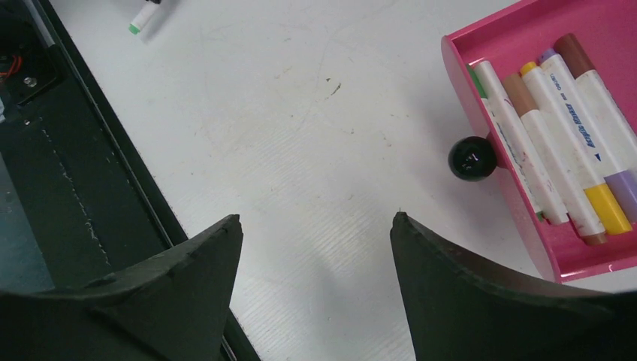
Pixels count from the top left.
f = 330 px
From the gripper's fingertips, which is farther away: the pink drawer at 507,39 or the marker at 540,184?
pink drawer
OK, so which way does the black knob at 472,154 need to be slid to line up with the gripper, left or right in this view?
left
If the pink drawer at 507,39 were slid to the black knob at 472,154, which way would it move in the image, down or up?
down
